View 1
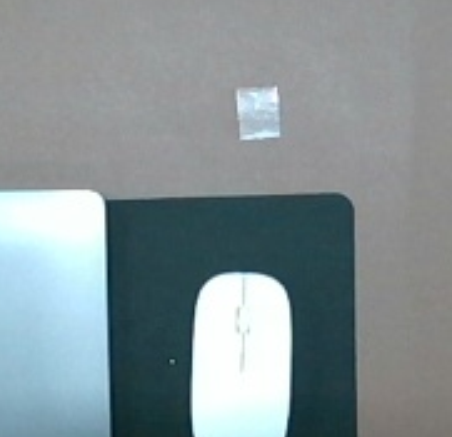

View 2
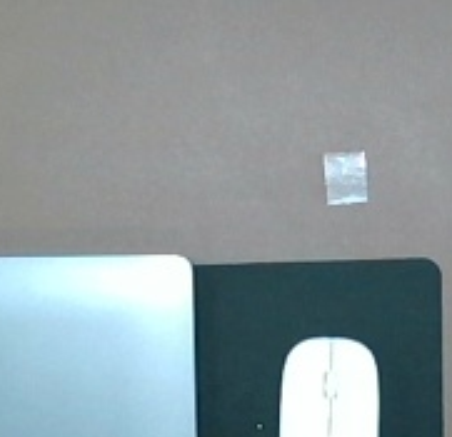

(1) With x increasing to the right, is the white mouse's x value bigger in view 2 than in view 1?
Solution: yes
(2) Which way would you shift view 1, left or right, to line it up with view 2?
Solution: right
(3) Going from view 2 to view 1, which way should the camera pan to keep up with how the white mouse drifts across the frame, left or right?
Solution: left
